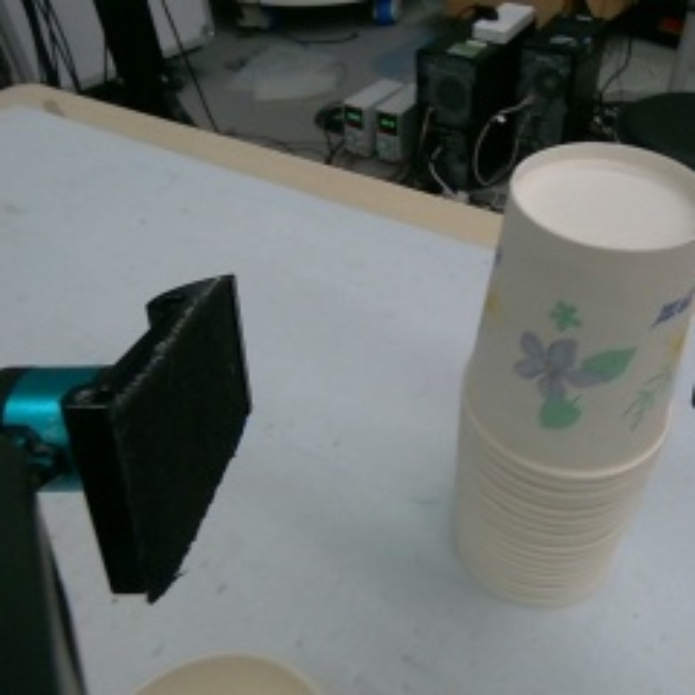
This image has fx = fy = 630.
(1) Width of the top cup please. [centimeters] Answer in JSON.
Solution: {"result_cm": 5}
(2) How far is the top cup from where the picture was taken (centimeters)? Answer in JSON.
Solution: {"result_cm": 16}
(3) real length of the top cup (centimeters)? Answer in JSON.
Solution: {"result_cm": 9}
